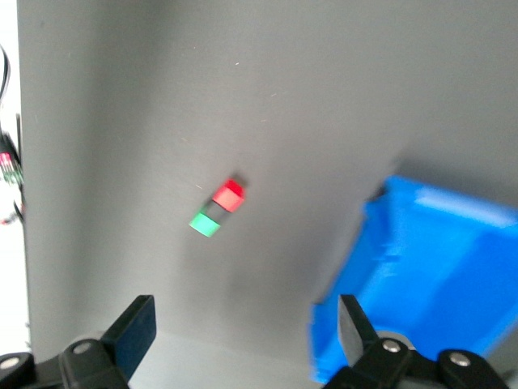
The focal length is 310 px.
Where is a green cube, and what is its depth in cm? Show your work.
Position in the image: (205, 226)
Endpoints: (194, 218), (215, 232)
Apparent size = sqrt((215 - 194)^2 + (232 - 218)^2) = 25 px
Actual size ≈ 4.4 cm
Depth = focal length * actual size / apparent size = 310 * 4.4 / 25 = 54.6 cm
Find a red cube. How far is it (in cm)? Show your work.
Position in the image: (229, 196)
Endpoints: (221, 205), (240, 186)
Apparent size = sqrt((240 - 221)^2 + (205 - 186)^2) = 27 px
Actual size ≈ 4.6 cm
Depth = focal length * actual size / apparent size = 310 * 4.6 / 27 = 52.8 cm
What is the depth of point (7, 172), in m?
0.51
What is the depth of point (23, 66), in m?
0.45
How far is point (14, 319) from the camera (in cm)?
65.8
